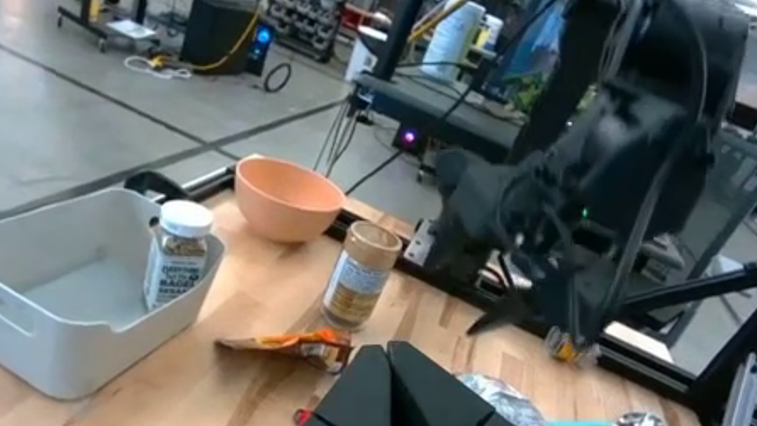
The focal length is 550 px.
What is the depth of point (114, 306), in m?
0.514
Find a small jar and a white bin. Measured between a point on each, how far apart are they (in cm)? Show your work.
Small jar: pixel (179, 250), depth ≈ 48.2 cm
White bin: pixel (46, 265), depth ≈ 49.7 cm
Offset across the image ≈ 12.6 cm
Depth offset = 49.7 - 48.2 = 1.5 cm
Straight-line distance = sqrt(offset across the image^2 + depth offset^2) = sqrt(12.6^2 + 1.5^2) = 12.7 cm
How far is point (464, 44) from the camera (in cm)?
138.7
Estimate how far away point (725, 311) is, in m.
3.223
